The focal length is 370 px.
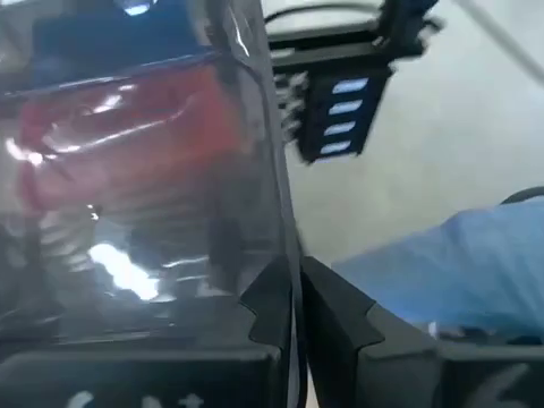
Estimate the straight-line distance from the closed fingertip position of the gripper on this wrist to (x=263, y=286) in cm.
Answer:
2.8

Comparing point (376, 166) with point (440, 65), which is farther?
point (440, 65)

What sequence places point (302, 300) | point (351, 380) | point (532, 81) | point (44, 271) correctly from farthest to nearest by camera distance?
point (532, 81) → point (44, 271) → point (302, 300) → point (351, 380)

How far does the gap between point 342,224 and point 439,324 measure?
2.637 ft

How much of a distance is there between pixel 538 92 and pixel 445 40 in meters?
0.565

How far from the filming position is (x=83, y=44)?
202 millimetres

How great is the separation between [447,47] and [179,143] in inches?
90.56

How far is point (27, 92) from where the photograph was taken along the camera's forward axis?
0.695ft

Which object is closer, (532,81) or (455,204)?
(455,204)

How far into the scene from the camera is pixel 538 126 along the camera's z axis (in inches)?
68.45

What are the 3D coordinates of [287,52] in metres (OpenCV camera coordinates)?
(0.022, -0.216, 0.527)

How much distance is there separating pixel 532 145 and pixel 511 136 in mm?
91

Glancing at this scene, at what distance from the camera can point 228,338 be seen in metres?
0.060

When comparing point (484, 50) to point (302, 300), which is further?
point (484, 50)

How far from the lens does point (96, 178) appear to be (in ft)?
0.669

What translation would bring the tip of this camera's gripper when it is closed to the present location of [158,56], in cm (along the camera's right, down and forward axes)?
(-7.2, -10.5, 9.9)

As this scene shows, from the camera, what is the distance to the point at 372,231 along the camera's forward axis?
1381 mm

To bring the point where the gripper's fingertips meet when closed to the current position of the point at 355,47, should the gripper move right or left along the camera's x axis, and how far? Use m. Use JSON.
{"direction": "right", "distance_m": 0.113}

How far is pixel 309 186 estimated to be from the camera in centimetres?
148.7

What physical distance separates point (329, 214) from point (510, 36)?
1695 millimetres

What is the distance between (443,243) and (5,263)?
1.858 feet

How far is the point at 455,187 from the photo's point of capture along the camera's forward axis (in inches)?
60.00

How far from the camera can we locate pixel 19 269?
199 mm

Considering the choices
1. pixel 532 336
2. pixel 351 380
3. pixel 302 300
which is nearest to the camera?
pixel 351 380

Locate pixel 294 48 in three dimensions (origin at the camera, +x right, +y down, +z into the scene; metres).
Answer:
(0.032, -0.225, 0.532)

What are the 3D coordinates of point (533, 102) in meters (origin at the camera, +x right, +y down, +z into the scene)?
(1.286, -0.499, 1.830)

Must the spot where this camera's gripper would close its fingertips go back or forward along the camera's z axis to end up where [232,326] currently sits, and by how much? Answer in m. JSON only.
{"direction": "back", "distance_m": 0.045}
